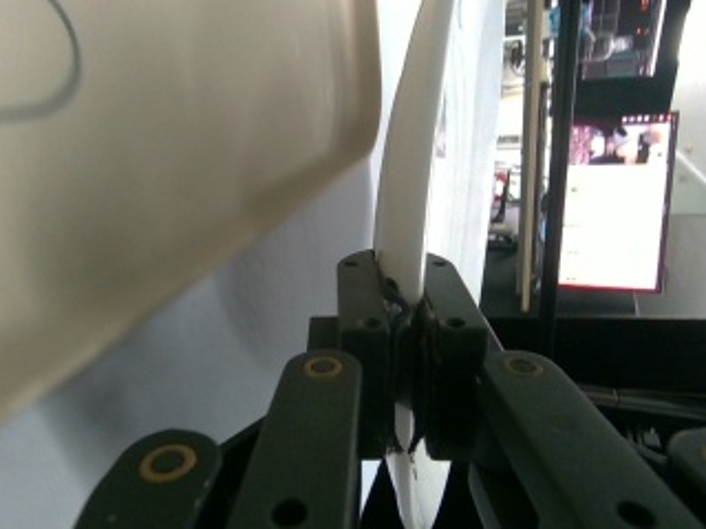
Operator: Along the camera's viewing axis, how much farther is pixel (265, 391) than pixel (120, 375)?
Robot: The distance from the camera to pixel (265, 391) exceeds that to pixel (120, 375) by 5.7 centimeters.
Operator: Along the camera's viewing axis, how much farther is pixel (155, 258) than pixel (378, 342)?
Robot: The distance from the camera to pixel (155, 258) exceeds that to pixel (378, 342) by 3.3 centimeters.
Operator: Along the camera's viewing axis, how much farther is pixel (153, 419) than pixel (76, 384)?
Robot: The distance from the camera to pixel (153, 419) exceeds that to pixel (76, 384) by 2.1 centimeters.
